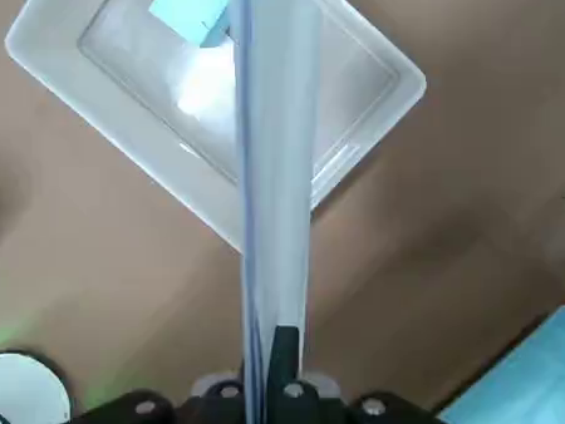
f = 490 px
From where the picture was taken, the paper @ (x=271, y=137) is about 127 millimetres away.
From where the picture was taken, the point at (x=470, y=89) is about 502 millimetres away.
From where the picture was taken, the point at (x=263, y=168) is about 121 millimetres away.
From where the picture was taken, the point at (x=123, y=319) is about 658 millimetres away.
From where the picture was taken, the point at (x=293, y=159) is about 156 millimetres away.
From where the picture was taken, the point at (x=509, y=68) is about 490 millimetres away.
